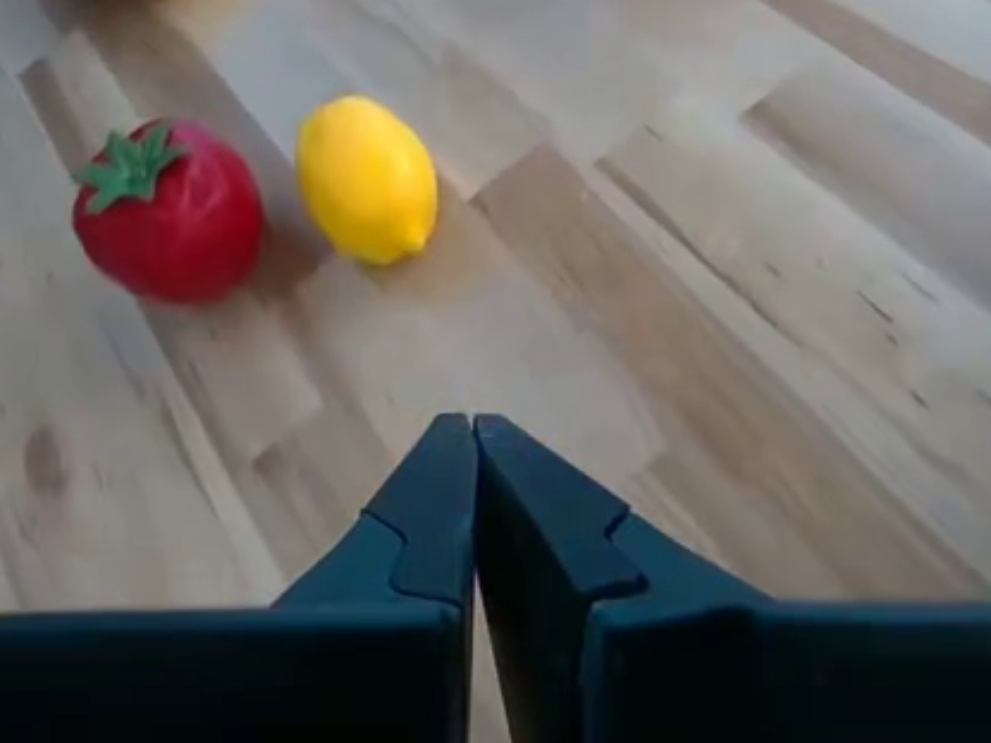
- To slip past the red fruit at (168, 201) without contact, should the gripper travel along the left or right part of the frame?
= right
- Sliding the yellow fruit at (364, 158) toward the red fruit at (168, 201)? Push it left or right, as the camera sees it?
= left
